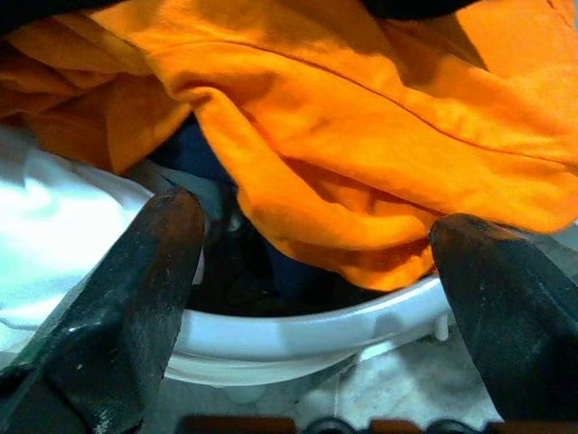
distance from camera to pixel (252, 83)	121mm
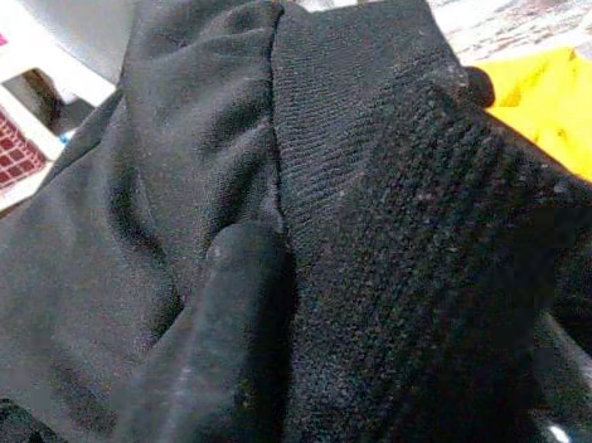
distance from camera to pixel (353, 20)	123mm
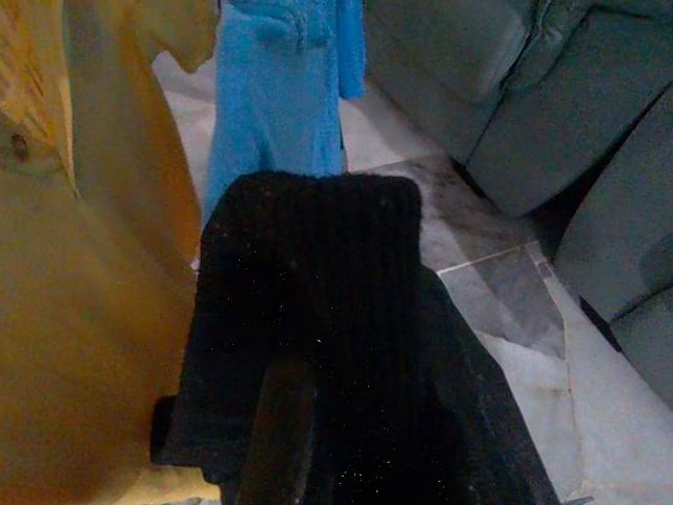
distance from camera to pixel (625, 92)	630mm
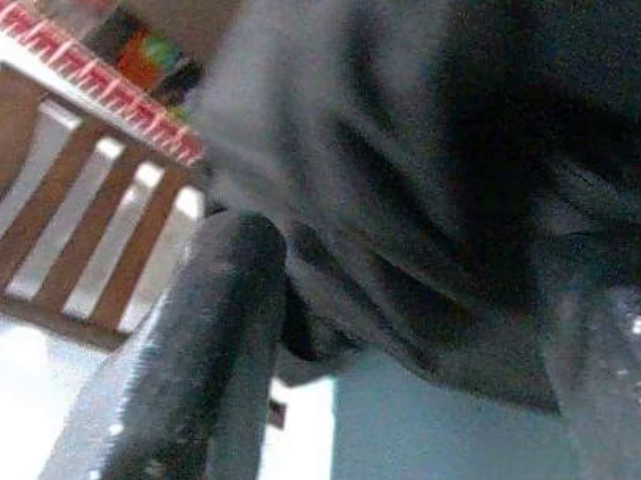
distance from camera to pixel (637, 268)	75mm
